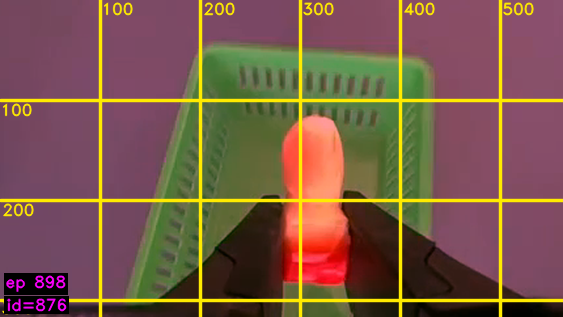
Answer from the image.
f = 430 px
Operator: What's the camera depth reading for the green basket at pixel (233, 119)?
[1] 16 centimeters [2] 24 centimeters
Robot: [2]
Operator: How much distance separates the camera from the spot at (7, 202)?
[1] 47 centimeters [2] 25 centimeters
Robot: [2]
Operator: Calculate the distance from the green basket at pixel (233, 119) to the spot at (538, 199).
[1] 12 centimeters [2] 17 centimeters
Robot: [2]
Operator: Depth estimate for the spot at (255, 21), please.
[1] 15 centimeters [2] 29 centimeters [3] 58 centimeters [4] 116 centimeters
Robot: [2]
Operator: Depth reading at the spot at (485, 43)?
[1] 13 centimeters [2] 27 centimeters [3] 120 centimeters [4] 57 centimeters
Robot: [2]
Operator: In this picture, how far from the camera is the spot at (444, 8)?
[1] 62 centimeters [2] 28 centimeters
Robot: [2]
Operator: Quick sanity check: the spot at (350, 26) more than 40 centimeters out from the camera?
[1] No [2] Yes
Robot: [1]
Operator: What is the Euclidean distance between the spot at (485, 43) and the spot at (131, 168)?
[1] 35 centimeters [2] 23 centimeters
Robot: [2]
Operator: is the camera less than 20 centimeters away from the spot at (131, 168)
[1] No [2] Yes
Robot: [1]
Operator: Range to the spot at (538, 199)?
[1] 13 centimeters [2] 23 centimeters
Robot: [2]
